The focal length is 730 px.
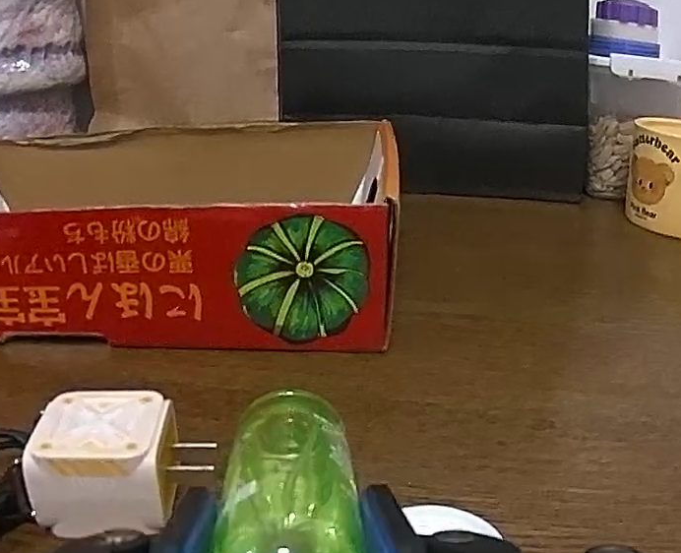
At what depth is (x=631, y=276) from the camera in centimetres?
42.8

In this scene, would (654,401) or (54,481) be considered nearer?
(54,481)

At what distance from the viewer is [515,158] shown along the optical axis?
58.7cm

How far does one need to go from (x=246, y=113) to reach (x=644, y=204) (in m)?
0.356

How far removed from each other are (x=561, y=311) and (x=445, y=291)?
0.066 m

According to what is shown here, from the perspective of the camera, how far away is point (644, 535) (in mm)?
214

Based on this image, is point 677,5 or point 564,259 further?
point 677,5

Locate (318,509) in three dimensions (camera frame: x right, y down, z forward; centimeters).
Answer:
(-0.4, 4.1, 12.4)

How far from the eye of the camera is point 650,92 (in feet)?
1.827

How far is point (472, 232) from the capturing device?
0.509 m

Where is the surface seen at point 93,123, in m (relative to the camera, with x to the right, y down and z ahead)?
(-0.250, -0.160, 0.711)

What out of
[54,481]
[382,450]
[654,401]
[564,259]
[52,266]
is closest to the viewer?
[54,481]

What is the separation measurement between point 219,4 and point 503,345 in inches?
17.67

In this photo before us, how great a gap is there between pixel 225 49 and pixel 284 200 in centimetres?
19.6

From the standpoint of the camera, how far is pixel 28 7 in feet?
2.033

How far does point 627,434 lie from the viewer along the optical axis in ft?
0.883

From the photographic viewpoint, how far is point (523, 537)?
21.7 cm

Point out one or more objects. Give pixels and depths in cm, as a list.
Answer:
- counter [631, 408]: 28.7 cm
- green bottle [286, 497]: 12.6 cm
- charger [99, 472]: 20.3 cm
- red box [109, 271]: 32.3 cm
